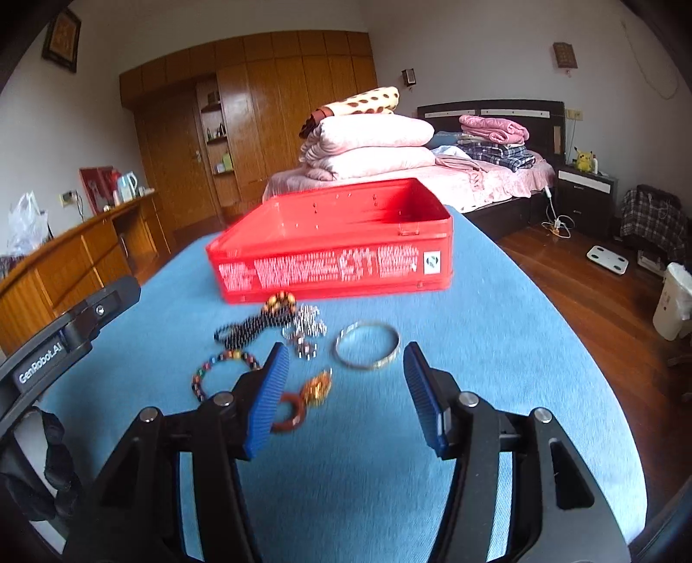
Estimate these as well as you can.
In camera coordinates, the box at pixel x=333, y=243 has a depth of 22.6cm.
Given the jewelry at pixel x=269, y=320 and the tabletop at pixel x=497, y=347, the farther one from the lens is the jewelry.
The surface at x=184, y=127 sits 275.8cm from the camera.
Relative to the camera, the surface at x=239, y=256 sits at a depth of 24.2cm.
The distance between the camera and the surface at x=285, y=64 comes out to 256.6cm.
The estimated distance from the box at pixel x=333, y=243 to the surface at x=285, y=64 is 379.4cm.
The estimated depth of the surface at x=162, y=177 from the camera is 293.3cm.
